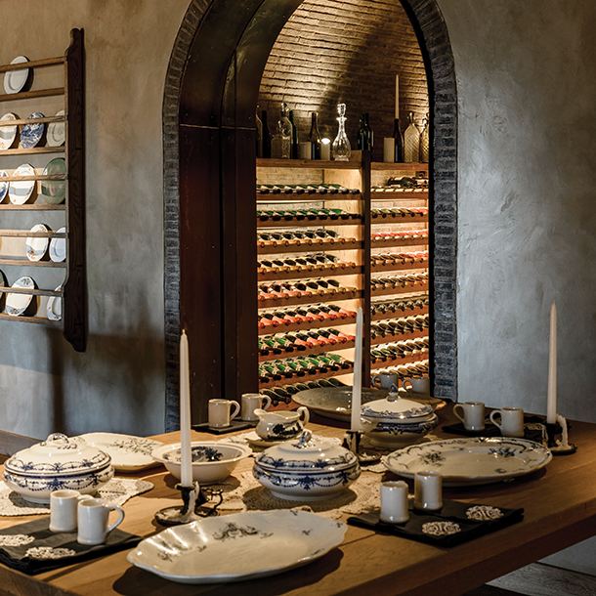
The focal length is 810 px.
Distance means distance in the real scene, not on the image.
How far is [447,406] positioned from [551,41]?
1.51 metres

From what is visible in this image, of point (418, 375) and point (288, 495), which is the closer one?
point (288, 495)

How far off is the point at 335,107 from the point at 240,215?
2.67 meters

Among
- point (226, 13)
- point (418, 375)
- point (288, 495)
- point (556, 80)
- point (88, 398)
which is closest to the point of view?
point (288, 495)

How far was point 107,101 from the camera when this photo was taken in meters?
4.95

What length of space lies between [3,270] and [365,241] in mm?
2644

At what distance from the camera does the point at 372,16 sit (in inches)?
263

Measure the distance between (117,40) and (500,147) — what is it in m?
2.63

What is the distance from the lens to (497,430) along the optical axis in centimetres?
236

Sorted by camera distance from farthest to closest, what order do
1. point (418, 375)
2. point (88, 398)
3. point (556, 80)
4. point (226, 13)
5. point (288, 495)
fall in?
point (418, 375) → point (88, 398) → point (226, 13) → point (556, 80) → point (288, 495)

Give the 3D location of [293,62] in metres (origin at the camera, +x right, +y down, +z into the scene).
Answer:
(-0.04, -1.90, 6.50)

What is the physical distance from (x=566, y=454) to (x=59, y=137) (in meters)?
4.09

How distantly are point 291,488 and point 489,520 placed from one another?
411mm

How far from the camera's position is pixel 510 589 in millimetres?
3252

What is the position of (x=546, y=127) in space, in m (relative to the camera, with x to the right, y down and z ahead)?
(0.98, -0.67, 3.20)

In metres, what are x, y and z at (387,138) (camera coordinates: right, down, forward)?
(0.76, -1.35, 6.84)

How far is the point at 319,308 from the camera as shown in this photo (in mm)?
6117

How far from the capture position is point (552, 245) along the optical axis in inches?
126

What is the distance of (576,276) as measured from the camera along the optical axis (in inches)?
124

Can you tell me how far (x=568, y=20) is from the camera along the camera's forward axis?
10.2 feet

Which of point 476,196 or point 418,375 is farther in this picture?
point 418,375

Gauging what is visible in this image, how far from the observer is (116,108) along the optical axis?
491 centimetres

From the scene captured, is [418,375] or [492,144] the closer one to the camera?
[492,144]
